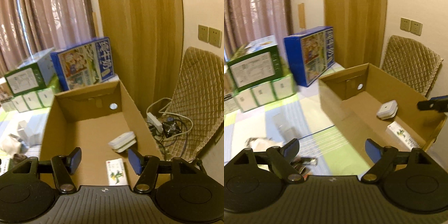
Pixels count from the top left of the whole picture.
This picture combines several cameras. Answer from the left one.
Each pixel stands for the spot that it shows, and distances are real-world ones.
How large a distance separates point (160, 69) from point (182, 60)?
182 millimetres

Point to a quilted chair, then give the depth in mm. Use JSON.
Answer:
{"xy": [205, 106], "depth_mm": 524}

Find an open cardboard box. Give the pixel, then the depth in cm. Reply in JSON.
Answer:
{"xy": [50, 127], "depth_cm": 29.5}

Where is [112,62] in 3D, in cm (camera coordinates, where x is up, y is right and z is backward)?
(26.1, 0.4, -65.7)

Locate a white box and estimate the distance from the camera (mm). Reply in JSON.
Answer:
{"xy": [116, 171], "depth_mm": 280}

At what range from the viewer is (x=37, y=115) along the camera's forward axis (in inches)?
20.68

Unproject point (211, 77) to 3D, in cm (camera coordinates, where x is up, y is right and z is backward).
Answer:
(16.8, 47.0, -45.7)

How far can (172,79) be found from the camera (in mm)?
838

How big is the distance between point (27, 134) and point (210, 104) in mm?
772

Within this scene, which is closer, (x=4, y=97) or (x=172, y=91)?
(x=4, y=97)

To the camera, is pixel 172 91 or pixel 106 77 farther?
pixel 172 91

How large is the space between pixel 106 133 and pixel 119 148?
10.7 centimetres

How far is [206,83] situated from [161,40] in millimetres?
362

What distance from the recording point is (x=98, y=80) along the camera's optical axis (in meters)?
0.646

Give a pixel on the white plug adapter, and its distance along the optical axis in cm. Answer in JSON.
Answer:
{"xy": [123, 141], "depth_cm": 30.8}

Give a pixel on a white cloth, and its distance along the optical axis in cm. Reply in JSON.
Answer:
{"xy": [9, 145], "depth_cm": 33.7}

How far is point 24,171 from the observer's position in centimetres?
6.4

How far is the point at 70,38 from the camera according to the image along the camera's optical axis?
4.139 feet

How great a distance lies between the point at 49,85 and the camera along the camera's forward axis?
20.71 inches

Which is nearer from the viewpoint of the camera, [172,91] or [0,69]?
[172,91]

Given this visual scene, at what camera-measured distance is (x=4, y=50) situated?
108.3 cm

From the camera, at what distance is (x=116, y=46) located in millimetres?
651
